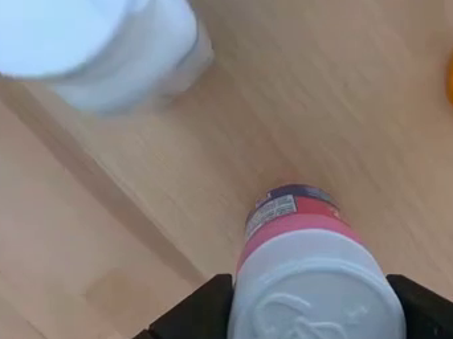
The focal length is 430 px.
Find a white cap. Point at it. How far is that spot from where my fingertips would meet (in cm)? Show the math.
Where the fingertips would meet: at (315, 290), depth ~ 10.9 cm
White cap: at (314, 333), depth ~ 8.8 cm
Forward = object depth - fingertip depth = 8.8 - 10.9 = -2.1 cm
Right of the fingertips ~ -0.2 cm
Down from the fingertips ~ 0.5 cm
Straight-line distance = sqrt(forward**2 + right**2 + down**2) = sqrt((-2.1)**2 + (-0.2)**2 + 0.5**2) = 2.2 cm
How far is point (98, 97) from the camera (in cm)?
9.5
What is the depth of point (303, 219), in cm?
11.2
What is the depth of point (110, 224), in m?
0.323
